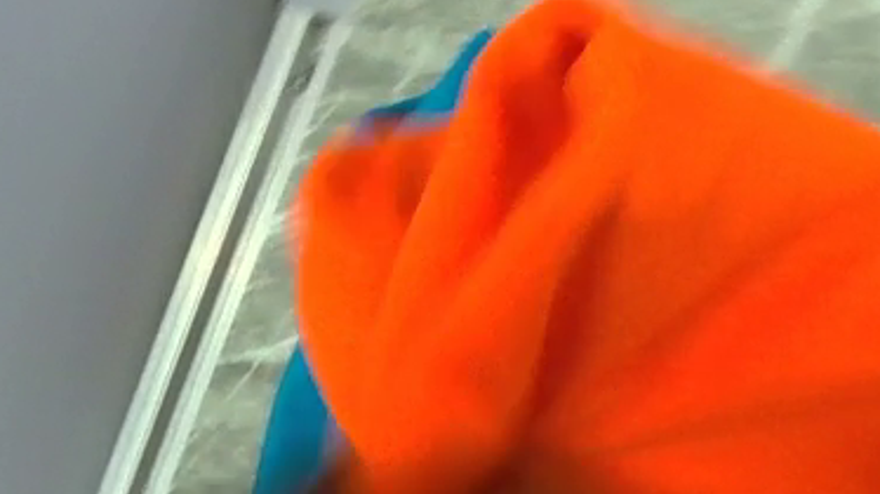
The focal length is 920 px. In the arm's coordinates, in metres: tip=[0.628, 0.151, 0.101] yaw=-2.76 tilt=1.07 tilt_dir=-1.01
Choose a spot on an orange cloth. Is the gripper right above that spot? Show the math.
Orange cloth: at (652, 306)
Going straight down, the gripper lands at: (429, 468)
Gap right in the picture ≈ 0.033 m
Gap up in the picture ≈ 0.032 m
Picture right, in the arm's axes = (cos(yaw), sin(yaw)) = (cos(-2.76), sin(-2.76)) = (-0.928, -0.372)
Picture up, in the arm's axes = (-sin(yaw), cos(yaw)) = (0.372, -0.928)
Move = gap right × picture right + gap up × picture up = 0.033 × (-0.928, -0.372) + 0.032 × (0.372, -0.928) = (-0.019, -0.042) m
New position = tip + move = (0.628, 0.151) + (-0.019, -0.042) = (0.609, 0.109) m
Distance to move = √((-0.019)² + (-0.042)²) = 0.046 m
Lined up (within 0.02 m)? 0.046 ≥ 0.02, so no
